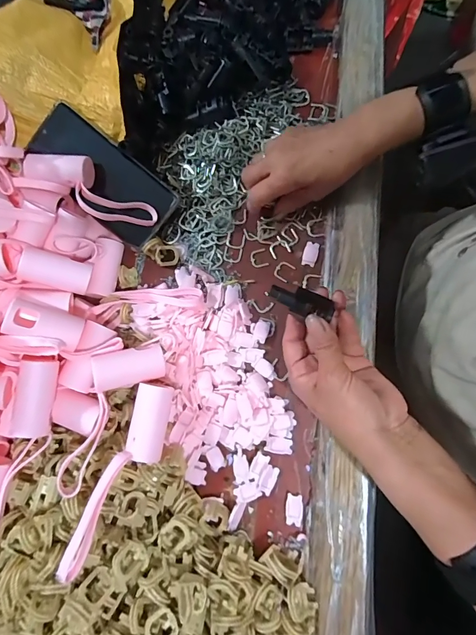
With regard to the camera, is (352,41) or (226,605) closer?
(226,605)

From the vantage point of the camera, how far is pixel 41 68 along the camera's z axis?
345mm

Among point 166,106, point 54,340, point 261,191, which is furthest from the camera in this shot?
point 166,106

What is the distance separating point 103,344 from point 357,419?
21.7 cm

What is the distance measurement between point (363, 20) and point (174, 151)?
25.1 cm

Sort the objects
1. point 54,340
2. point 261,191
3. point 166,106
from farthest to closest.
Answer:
point 166,106 > point 261,191 > point 54,340

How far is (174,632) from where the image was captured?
11.58 inches

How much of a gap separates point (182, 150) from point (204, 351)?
0.755ft

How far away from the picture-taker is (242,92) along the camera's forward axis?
1.329 ft

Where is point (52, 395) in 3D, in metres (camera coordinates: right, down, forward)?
(-0.166, 0.067, 0.320)

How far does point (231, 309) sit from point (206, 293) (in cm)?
3.3

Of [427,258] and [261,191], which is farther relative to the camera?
[427,258]

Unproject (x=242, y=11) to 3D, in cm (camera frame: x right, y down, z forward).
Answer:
(0.4, -33.2, 36.3)

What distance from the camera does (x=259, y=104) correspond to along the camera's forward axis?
0.389m

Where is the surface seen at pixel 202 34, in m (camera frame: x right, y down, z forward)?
(-0.042, -0.331, 0.391)

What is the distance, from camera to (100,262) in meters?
0.366

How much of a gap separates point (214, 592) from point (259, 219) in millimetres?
332

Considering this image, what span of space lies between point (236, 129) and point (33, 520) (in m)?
0.420

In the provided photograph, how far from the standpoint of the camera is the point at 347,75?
14.59 inches

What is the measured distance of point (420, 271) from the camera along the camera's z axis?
41.0cm

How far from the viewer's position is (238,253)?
1.252 feet

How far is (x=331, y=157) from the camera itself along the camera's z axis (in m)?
0.308

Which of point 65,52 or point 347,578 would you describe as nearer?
point 347,578
